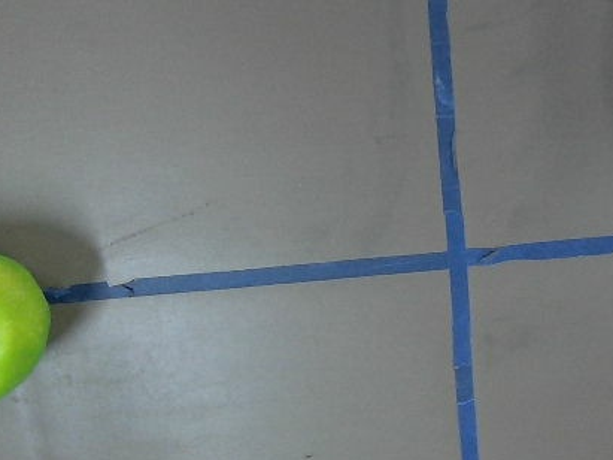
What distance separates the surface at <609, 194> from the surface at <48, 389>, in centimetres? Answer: Close to 32.5 cm.
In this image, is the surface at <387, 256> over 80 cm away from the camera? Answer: No.
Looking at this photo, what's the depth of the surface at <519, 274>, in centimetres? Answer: 36.4 cm or so.
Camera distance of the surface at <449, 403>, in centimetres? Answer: Around 38.3 cm.
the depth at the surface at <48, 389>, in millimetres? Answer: Its depth is about 402 mm.
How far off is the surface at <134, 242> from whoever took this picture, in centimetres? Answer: I'd estimate 37.9 cm.
